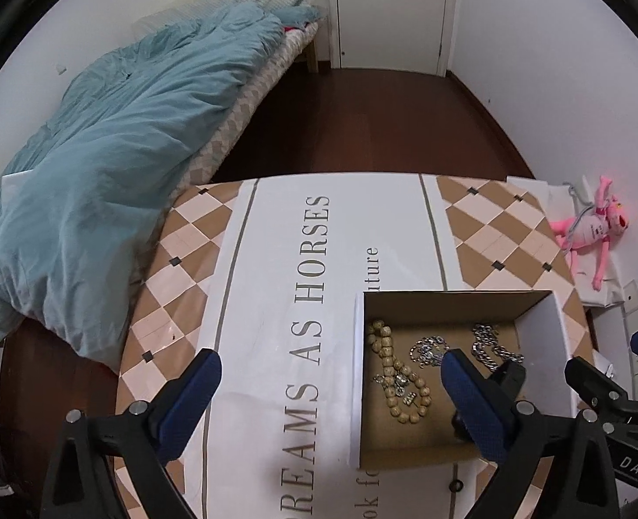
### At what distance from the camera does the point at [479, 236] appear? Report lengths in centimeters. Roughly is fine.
28

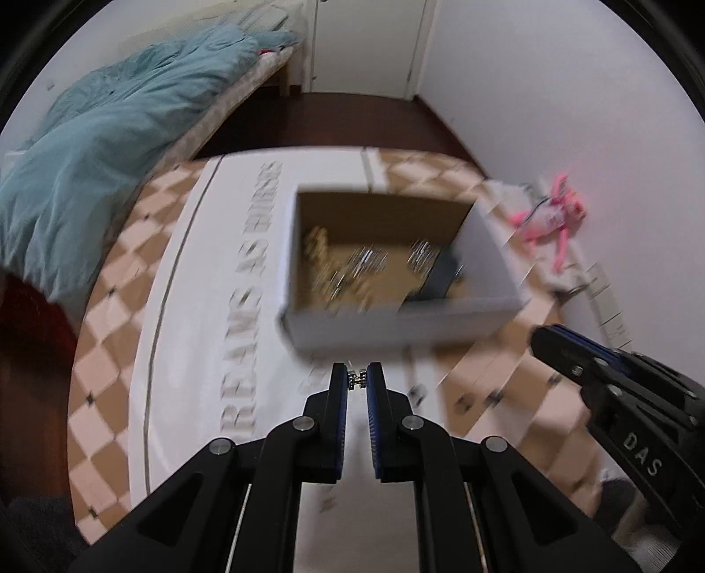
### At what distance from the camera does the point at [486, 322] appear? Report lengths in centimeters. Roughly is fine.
19

